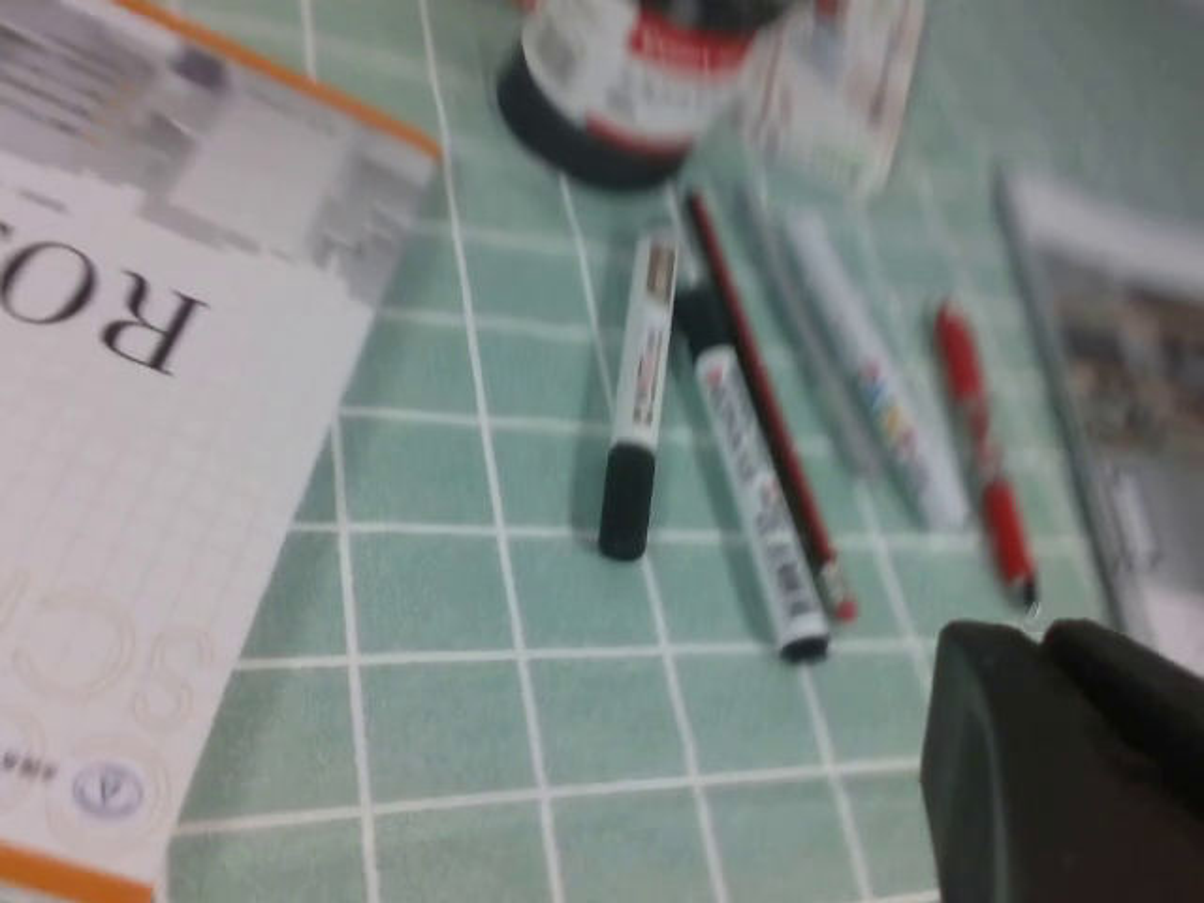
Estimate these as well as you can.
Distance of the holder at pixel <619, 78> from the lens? 41 cm
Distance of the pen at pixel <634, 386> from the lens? 39 cm
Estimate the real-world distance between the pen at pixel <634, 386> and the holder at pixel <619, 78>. 11 cm
